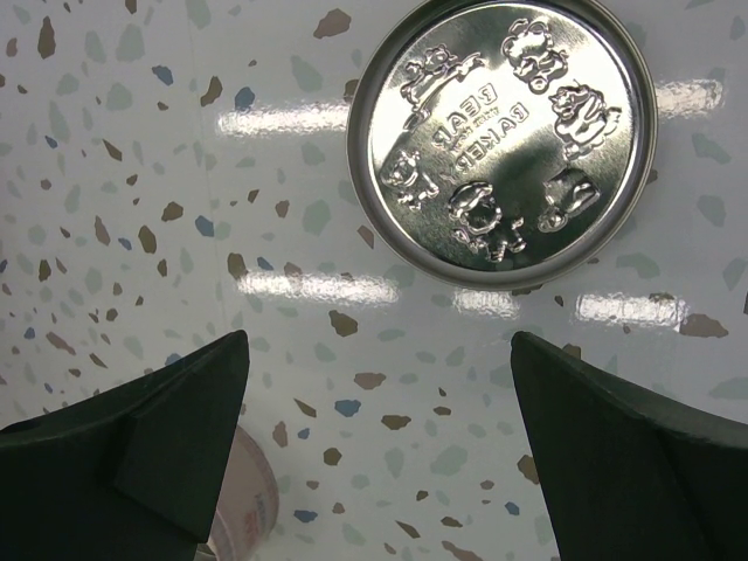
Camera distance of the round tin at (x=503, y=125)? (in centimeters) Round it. 22 centimeters
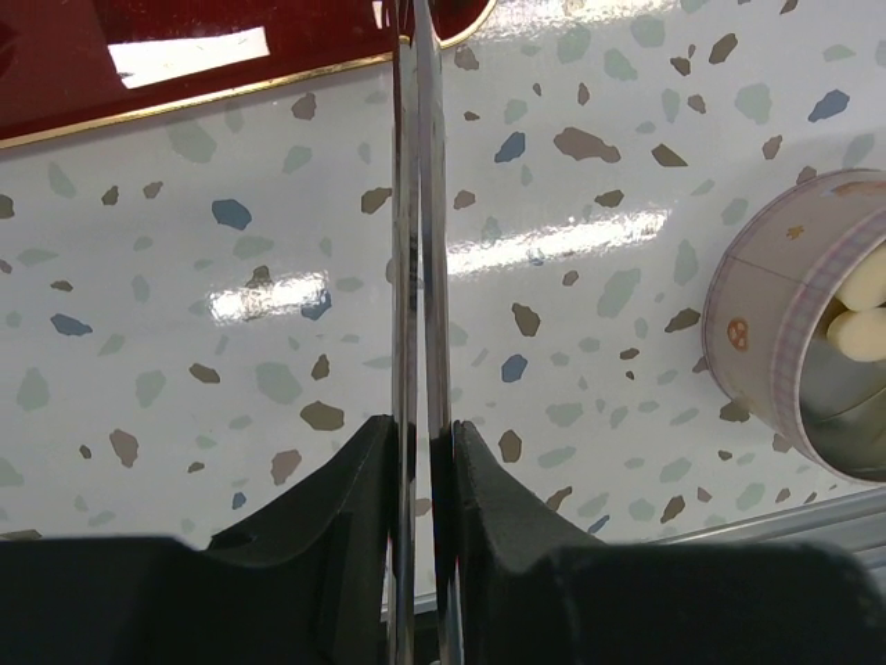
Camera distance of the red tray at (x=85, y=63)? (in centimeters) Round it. 19 centimeters
